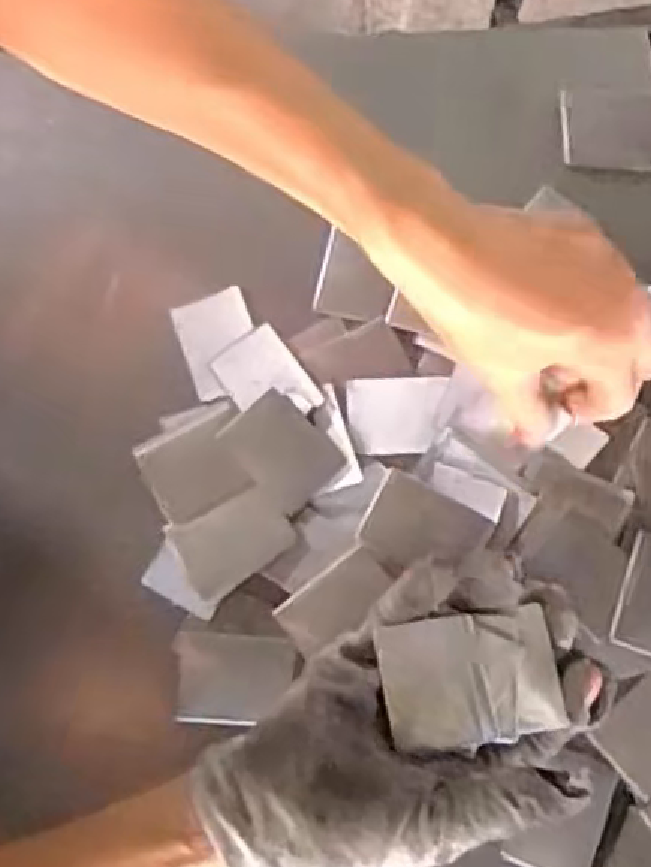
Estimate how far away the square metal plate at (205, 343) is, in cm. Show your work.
Edge pixels: (190, 302), (223, 397)
Actual span ≈ 4.6 cm
Span in the image = √((223 − 190)² + (397 − 302)²) = 101 px
Focal length ≈ 1000 px
Distance = focal length × actual span / span in the image = 1000 × 4.6 / 101 = 45.5 cm
